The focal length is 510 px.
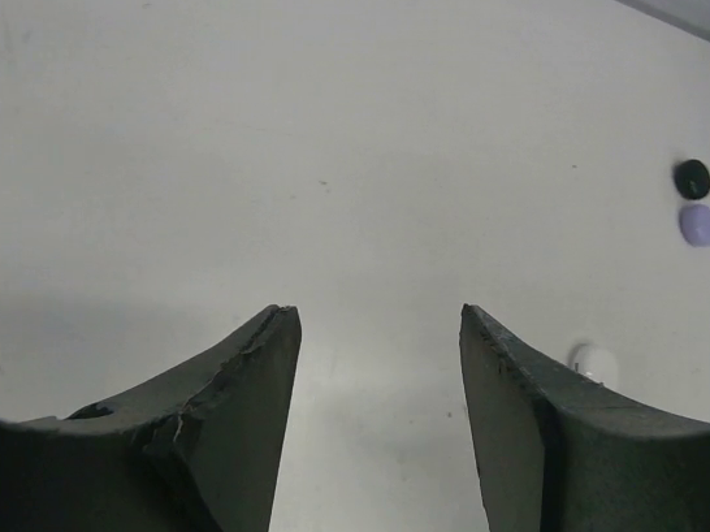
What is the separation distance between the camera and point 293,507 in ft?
1.135

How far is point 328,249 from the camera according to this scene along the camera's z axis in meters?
0.387

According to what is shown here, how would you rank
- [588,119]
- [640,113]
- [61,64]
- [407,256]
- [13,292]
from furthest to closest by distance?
[640,113] → [588,119] → [407,256] → [61,64] → [13,292]

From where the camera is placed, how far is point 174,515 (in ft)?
0.222

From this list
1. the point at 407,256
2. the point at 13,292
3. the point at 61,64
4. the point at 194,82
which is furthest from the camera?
the point at 407,256

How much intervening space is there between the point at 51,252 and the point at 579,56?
1.769 ft

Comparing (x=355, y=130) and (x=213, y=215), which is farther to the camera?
(x=355, y=130)

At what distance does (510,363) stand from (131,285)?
11.37 inches

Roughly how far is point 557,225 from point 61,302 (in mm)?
418

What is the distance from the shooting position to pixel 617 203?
53.0 cm

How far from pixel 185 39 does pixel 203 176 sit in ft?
0.340

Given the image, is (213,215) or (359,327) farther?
(359,327)

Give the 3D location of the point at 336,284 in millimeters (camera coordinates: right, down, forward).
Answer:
(-14, 13, 385)

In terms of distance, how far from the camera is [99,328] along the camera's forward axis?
0.317 metres

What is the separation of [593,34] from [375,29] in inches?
11.44

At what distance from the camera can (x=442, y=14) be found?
1.557 feet

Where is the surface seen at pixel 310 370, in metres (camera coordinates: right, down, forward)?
(-0.031, 0.074, 0.366)

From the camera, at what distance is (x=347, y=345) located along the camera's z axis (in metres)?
0.381

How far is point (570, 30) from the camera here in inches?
21.55

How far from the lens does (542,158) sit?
1.626 feet

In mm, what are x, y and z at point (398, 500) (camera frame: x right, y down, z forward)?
(32, 172, 376)

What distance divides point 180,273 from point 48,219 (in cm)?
8.3

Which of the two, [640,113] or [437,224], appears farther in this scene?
[640,113]
